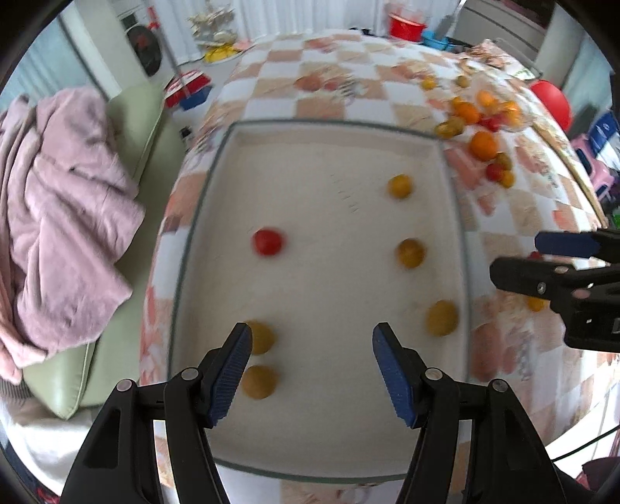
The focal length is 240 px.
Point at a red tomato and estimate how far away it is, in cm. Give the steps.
Location: (267, 240)
Endpoints: (252, 241), (283, 241)
Apparent size = 283 - 252 = 31 px
Real size: about 2.3 cm
Depth = focal length * real size / apparent size = 240 * 2.3 / 31 = 17.8 cm
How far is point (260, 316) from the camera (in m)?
0.175
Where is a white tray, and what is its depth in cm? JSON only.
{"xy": [313, 181], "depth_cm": 20.9}
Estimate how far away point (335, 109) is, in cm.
25.2
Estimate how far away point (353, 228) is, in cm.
19.3
